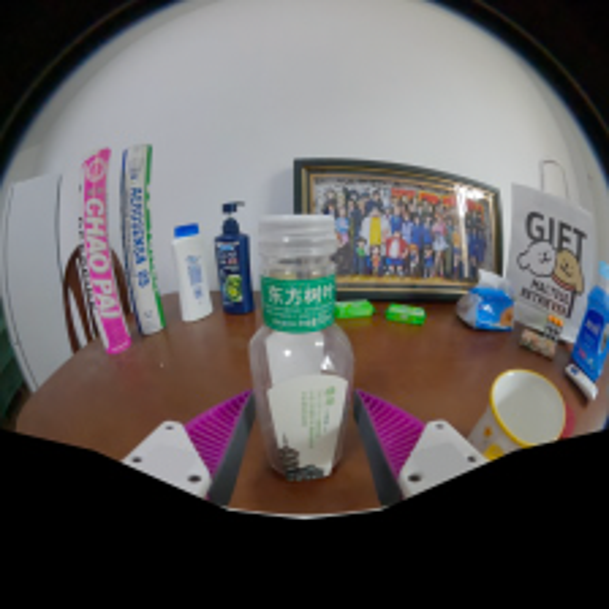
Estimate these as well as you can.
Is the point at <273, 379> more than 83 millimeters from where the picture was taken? yes
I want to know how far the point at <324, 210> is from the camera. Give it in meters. 0.526 meters
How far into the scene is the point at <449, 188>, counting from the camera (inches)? 19.4 inches
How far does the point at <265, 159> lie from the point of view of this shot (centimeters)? 53.5 centimeters
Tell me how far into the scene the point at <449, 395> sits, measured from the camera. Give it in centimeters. 24.6 centimeters
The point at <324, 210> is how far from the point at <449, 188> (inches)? 14.0 inches
